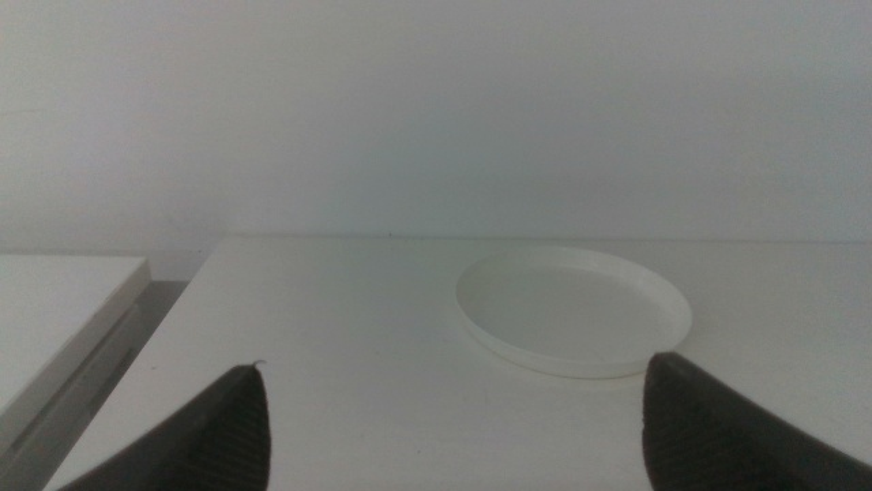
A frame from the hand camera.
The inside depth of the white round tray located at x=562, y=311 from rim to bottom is 15 millimetres.
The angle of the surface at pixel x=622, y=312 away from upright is 90°.
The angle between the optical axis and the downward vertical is 65°.
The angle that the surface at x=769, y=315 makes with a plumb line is 90°.
